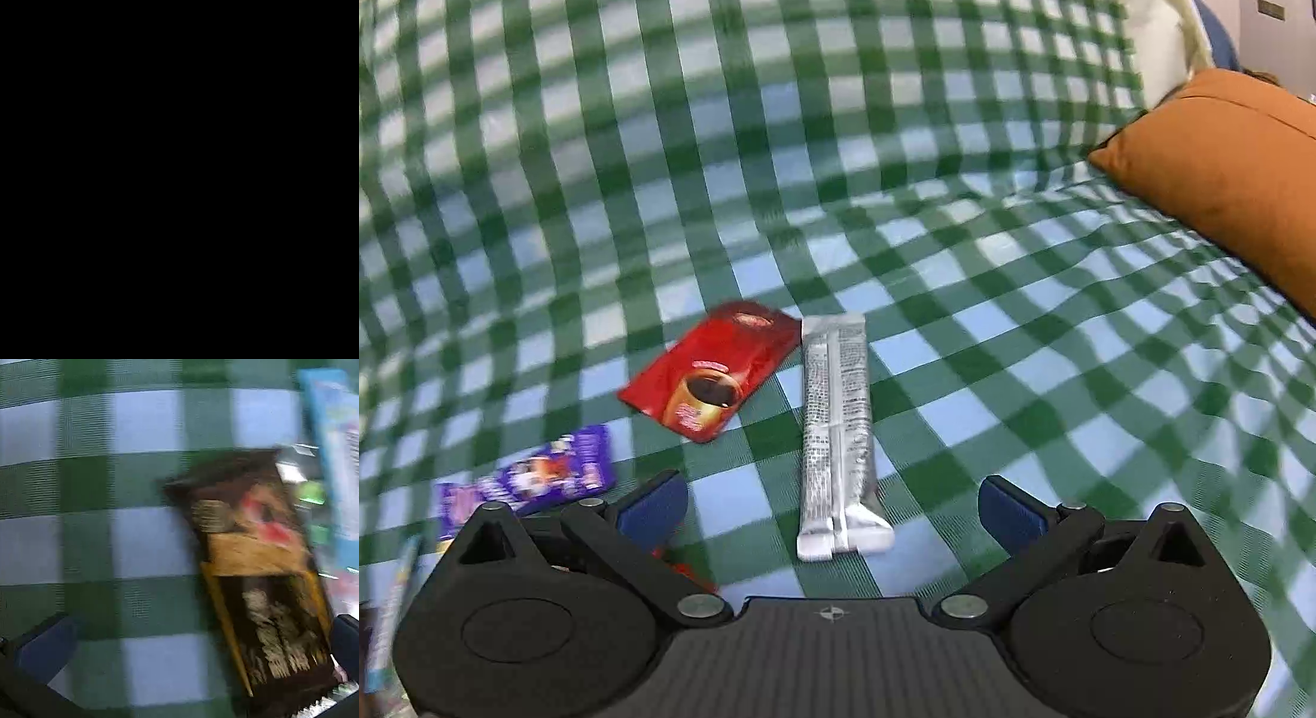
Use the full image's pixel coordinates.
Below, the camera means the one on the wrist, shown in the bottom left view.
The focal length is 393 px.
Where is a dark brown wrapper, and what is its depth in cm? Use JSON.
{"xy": [258, 576], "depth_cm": 15.4}
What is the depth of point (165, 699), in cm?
14.9
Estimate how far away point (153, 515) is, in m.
0.16
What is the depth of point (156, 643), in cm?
15.4
